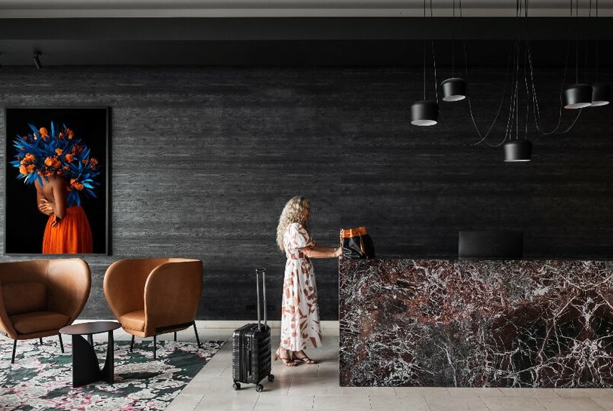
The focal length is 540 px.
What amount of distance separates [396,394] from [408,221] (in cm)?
273

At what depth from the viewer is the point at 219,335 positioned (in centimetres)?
644

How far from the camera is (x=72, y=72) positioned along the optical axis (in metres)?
6.77

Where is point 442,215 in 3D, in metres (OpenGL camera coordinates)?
(1.69, -0.12, -6.66)

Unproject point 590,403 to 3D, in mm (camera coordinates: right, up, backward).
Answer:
(2199, -1528, -4172)

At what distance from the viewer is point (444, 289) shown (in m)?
4.54

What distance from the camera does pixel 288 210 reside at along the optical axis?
5.22 metres

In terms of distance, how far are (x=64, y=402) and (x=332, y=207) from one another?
3681 mm

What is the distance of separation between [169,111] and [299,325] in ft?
10.9

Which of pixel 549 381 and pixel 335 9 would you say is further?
pixel 335 9

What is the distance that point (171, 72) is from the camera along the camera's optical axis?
267 inches

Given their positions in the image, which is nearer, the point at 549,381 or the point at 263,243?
the point at 549,381

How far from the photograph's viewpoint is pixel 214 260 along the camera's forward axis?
22.2 feet

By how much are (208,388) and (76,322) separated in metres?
3.08

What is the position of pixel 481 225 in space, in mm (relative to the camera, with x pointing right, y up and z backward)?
(2166, -243, -6661)

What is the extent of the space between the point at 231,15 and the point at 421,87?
246 centimetres

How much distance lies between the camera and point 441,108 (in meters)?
6.73

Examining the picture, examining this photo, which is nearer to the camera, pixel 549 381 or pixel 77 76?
pixel 549 381

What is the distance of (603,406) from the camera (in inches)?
161

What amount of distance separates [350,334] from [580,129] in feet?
13.8

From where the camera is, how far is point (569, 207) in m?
6.64
